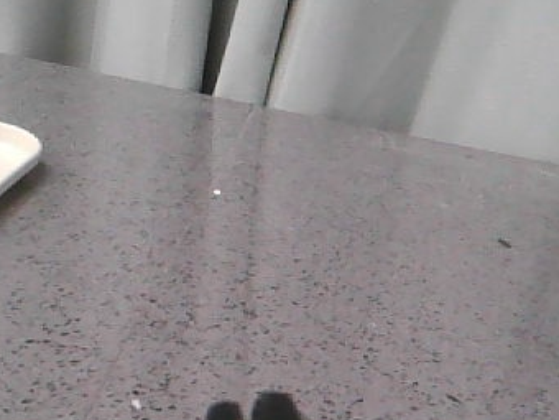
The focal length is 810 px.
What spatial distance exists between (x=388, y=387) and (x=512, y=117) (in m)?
0.404

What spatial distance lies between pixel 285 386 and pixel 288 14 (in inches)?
15.74

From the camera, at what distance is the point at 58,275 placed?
330 millimetres

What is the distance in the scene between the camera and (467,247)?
44.4cm

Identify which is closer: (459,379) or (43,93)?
(459,379)

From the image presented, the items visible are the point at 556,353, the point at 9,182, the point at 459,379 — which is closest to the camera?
the point at 459,379

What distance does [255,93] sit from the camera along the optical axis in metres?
0.642

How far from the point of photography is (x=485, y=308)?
0.379m

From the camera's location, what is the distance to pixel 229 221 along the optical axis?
1.366ft

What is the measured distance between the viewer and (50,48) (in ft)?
2.203

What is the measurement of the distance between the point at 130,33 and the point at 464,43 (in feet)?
0.867

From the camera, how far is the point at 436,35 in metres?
0.659

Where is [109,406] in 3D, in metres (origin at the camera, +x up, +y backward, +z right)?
(-0.063, -0.259, -0.055)

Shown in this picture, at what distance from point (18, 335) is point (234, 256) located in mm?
121

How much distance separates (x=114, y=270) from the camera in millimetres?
344

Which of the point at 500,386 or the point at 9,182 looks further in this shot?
the point at 9,182

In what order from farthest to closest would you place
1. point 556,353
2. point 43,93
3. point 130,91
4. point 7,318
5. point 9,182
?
point 130,91
point 43,93
point 9,182
point 556,353
point 7,318

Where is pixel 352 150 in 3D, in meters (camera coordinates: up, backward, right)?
(0.041, -0.572, 0.051)

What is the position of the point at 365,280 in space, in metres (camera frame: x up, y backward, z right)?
(-0.033, -0.383, 0.041)

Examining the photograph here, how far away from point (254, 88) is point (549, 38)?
0.225 meters

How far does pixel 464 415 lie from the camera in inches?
11.55

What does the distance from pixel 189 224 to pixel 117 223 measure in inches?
1.46

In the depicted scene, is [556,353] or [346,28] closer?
[556,353]
